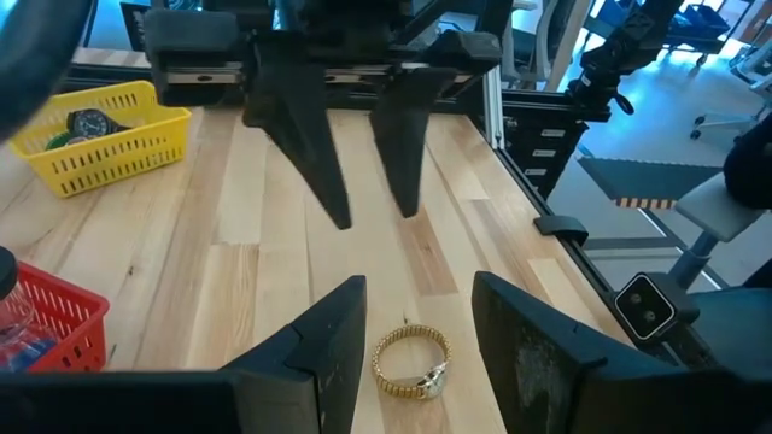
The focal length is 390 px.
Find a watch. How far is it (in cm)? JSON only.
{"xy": [427, 389], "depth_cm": 27.6}
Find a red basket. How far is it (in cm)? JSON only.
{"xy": [70, 309], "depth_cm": 24.8}
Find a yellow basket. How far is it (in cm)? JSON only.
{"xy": [81, 166], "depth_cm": 36.8}
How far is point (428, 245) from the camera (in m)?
0.40
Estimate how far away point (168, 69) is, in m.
0.15
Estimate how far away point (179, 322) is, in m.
0.29
